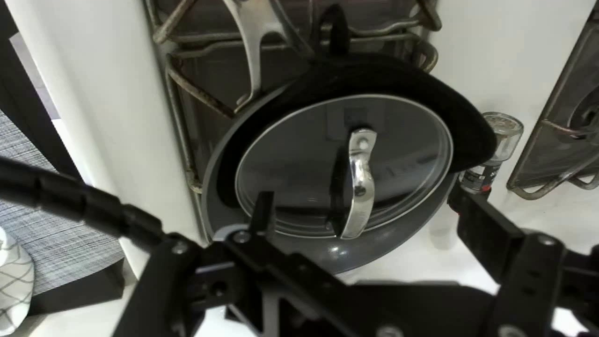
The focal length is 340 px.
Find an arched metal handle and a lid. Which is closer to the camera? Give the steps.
Arched metal handle: at (362, 137), depth ≈ 22.2 cm
Lid: at (292, 158), depth ≈ 24.5 cm
Comparison: 22.2 < 24.5
Closer: arched metal handle
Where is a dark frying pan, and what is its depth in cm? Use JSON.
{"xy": [346, 75], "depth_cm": 18.9}
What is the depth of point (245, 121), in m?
0.212
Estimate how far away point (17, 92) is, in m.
0.391
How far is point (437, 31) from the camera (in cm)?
29.2
